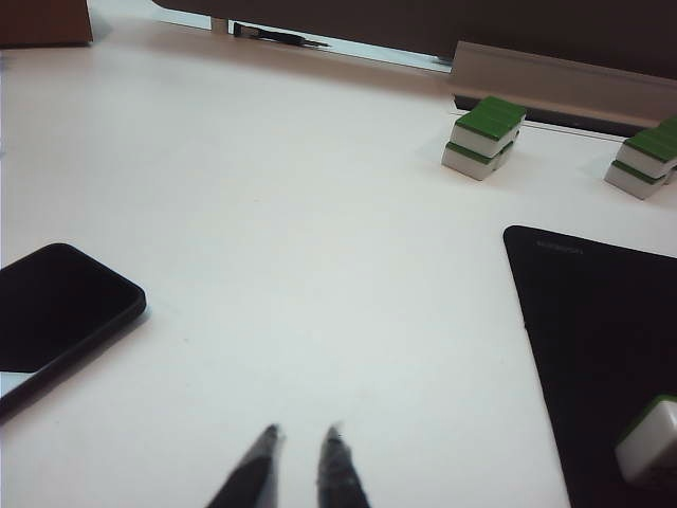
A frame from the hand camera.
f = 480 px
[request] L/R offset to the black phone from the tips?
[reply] Left: 13.6 cm
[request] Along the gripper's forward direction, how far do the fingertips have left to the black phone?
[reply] ~13.8 cm
